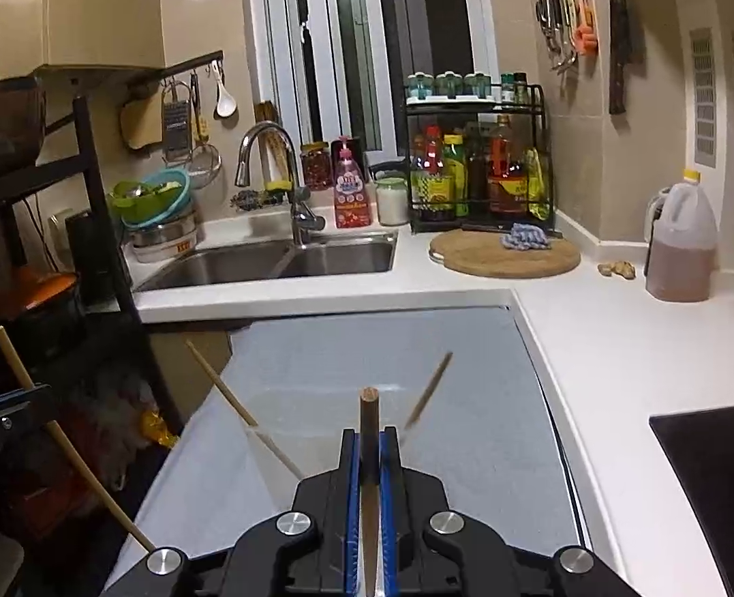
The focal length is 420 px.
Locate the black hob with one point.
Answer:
(730, 509)

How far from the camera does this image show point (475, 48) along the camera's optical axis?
1141mm

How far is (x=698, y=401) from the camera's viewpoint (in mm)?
390

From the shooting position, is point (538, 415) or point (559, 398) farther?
point (538, 415)

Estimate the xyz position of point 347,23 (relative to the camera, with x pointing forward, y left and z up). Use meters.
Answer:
(1.176, 0.063, 0.920)

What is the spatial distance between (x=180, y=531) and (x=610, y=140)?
0.974m

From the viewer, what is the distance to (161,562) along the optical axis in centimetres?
6.0

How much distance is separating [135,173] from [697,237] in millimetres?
1670

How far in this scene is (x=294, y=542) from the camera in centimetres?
7.0

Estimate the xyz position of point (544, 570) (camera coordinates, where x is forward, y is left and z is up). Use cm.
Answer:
(6.3, -3.5, -5.2)

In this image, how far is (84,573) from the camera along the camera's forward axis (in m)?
0.566

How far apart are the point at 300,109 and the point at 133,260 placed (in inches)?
30.06

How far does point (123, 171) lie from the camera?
1.277 meters

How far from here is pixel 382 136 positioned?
51.77 inches

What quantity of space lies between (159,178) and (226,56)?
0.476 meters

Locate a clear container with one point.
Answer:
(328, 420)

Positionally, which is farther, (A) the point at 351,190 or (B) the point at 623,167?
(A) the point at 351,190

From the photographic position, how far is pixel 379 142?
1.326 metres

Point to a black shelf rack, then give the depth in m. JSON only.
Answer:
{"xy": [105, 218], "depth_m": 0.758}

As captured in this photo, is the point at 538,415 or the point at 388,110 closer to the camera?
the point at 538,415
